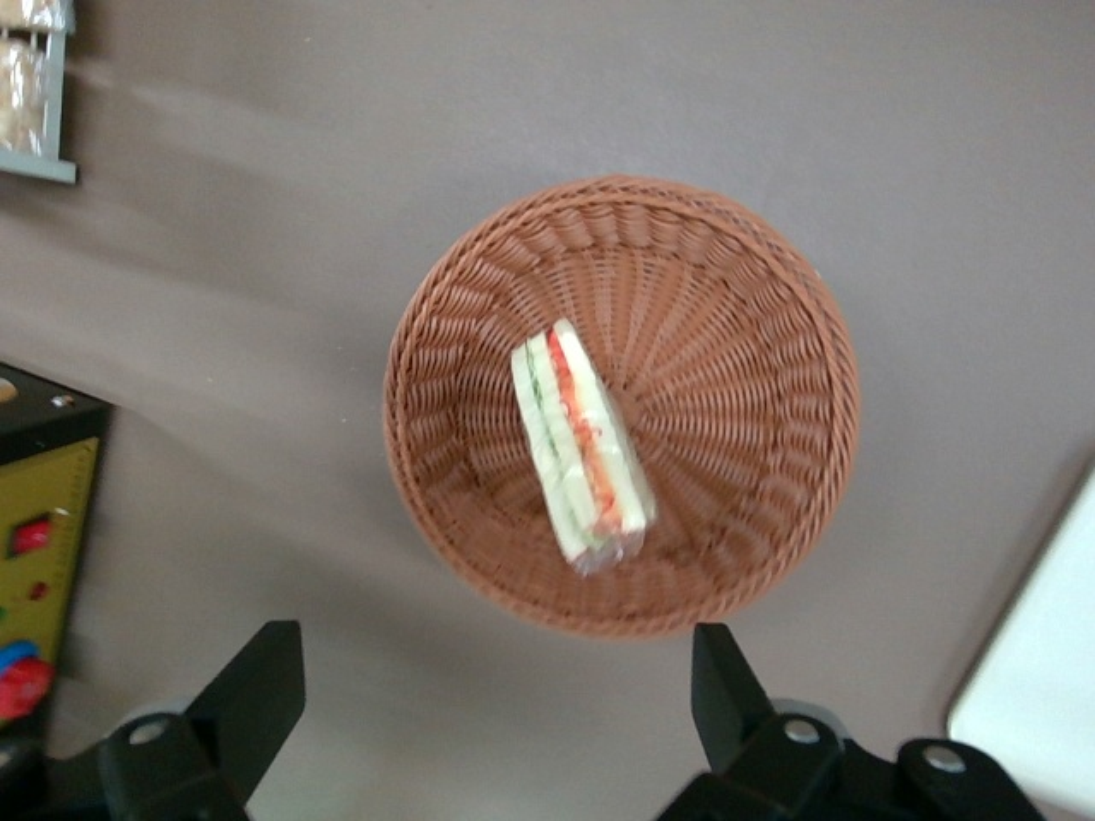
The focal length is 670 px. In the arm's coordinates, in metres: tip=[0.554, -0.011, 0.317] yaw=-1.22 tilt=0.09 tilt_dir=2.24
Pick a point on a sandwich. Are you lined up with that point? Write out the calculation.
Sandwich: at (584, 448)
Where the gripper would land: (560, 437)
Gap right in the picture ≈ 0.013 m
Gap up in the picture ≈ -0.005 m
Picture right, in the arm's axes = (cos(yaw), sin(yaw)) = (cos(-1.22), sin(-1.22)) = (0.344, -0.939)
Picture up, in the arm's axes = (-sin(yaw), cos(yaw)) = (0.939, 0.344)
Move = gap right * picture right + gap up * picture up = 0.013 * (0.344, -0.939) + (-0.005) * (0.939, 0.344) = (0.000, -0.014) m
New position = tip + move = (0.554, -0.011) + (0.000, -0.014) = (0.554, -0.025) m
Distance to move = sqrt(0.000^2 + (-0.014)^2) = 0.014 m
Lined up (within 0.02 m)? 0.014 < 0.02, so yes
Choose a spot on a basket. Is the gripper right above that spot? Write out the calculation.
Basket: at (755, 342)
Where the gripper would land: (560, 437)
Gap right in the picture ≈ 0.123 m
Gap up in the picture ≈ 0.047 m
Picture right, in the arm's axes = (cos(yaw), sin(yaw)) = (cos(-1.22), sin(-1.22)) = (0.344, -0.939)
Picture up, in the arm's axes = (-sin(yaw), cos(yaw)) = (0.939, 0.344)
Move = gap right * picture right + gap up * picture up = 0.123 * (0.344, -0.939) + 0.047 * (0.939, 0.344) = (0.086, -0.099) m
New position = tip + move = (0.554, -0.011) + (0.086, -0.099) = (0.640, -0.110) m
Distance to move = sqrt(0.086^2 + (-0.099)^2) = 0.131 m
Lined up (within 0.02 m)? 0.131 >= 0.02, so no
